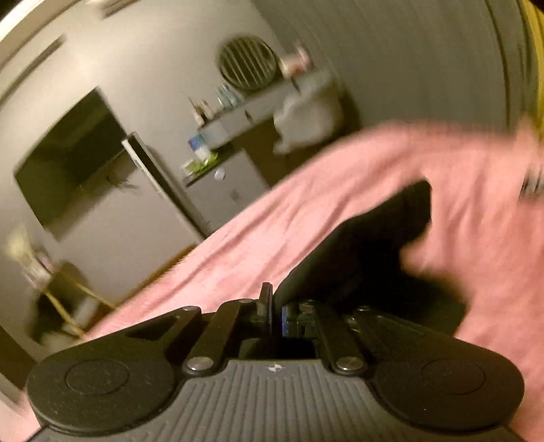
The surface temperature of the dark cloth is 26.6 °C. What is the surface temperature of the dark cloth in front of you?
The dark cloth's surface temperature is 26.6 °C.
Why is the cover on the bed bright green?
It isn't green; it's pink.
Has the pink bed seen at (238, 252) got more than 0.7 feet of space between it and the camera?
Yes.
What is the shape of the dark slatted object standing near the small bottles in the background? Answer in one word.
Round
Taking depth into account, what's the distance between pixel (233, 66) and pixel (84, 185)? Give it in feet. Tell me briefly.
~4.4 feet
What is the distance between the camera and pixel (233, 66)? Give it in feet. Tell me briefly.
Maybe 4.9 feet.
What is the true 3D distance from the pink bed seen at (238, 252) to the dark screen seen at (71, 160)? Give it in feet. Tell me briefly.
Approximately 5.4 feet.
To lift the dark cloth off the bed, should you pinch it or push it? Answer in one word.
Pinch
